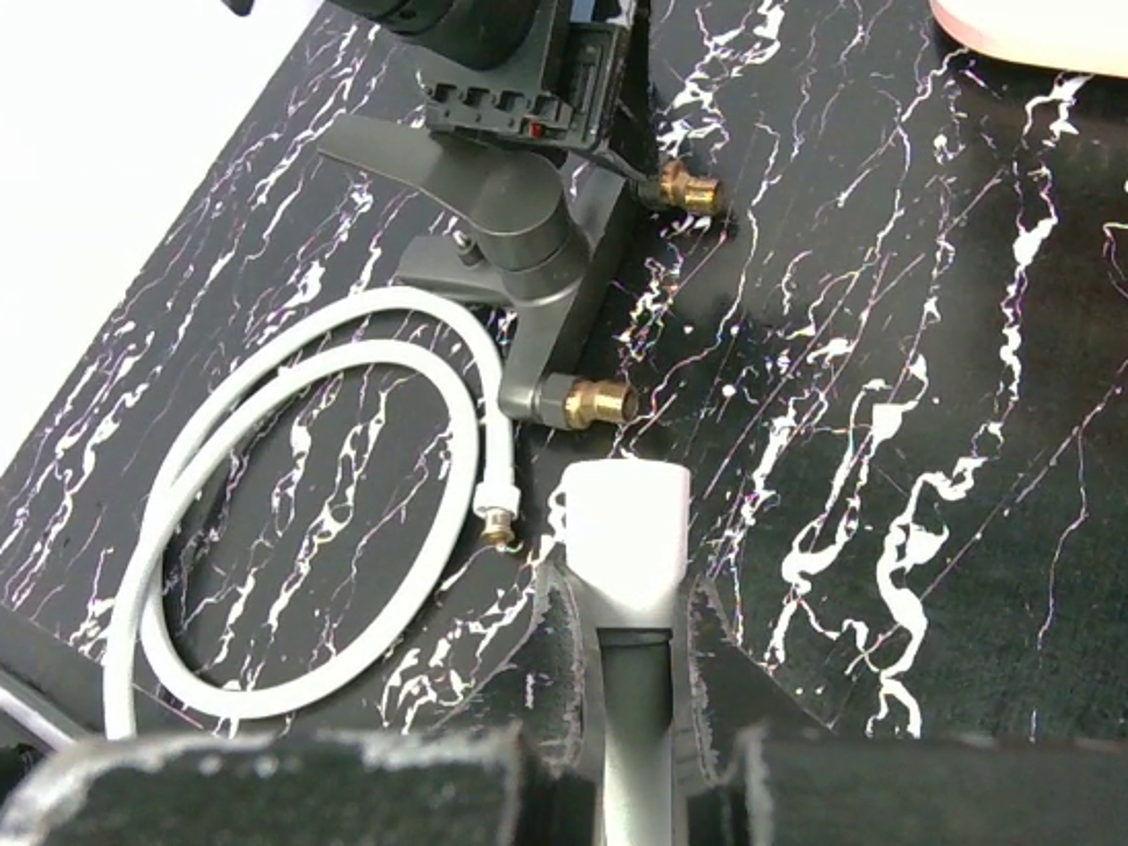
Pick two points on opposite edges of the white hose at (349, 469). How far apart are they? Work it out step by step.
True size: about 30.4 cm
Opposite edges: (105, 727), (483, 329)
Size in the image = sqrt((483 - 105)^2 + (727 - 329)^2) = 549 px
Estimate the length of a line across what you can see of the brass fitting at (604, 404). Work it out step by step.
True size: about 3.6 cm
Opposite edges: (565, 404), (637, 404)
Size in the image = 637 - 565 = 72 px
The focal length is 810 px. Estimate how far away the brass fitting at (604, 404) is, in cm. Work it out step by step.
Distance from the camera = focal length * true size / size in the image = 810 * 3.6 / 72 = 40.5 cm
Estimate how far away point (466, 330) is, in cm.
48.2
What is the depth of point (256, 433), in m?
0.540
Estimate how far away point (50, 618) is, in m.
0.542
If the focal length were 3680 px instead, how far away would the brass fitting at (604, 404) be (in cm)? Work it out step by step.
Distance from the camera = focal length * true size / size in the image = 3680 * 3.6 / 72 = 184.0 cm
